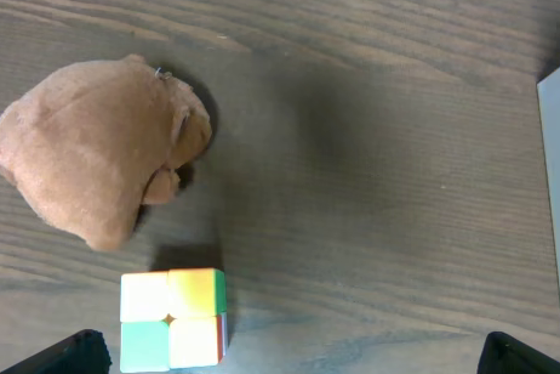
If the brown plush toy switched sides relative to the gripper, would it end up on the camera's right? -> Yes
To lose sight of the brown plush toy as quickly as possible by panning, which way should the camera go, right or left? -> Right
